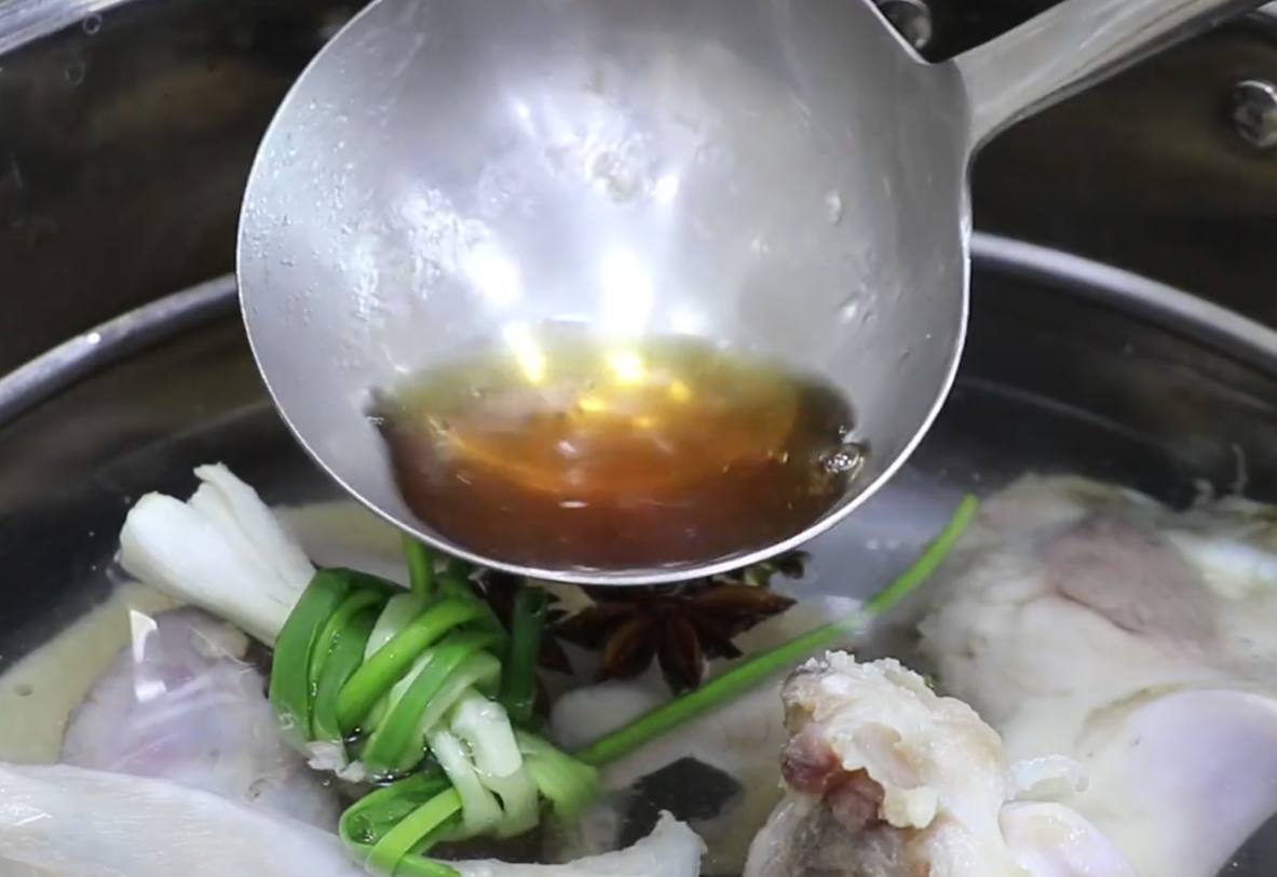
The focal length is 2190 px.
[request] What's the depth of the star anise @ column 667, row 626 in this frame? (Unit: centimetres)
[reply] 28.9
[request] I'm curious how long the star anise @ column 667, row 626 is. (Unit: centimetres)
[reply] 3.2
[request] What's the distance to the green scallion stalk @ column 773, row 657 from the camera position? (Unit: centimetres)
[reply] 28.3
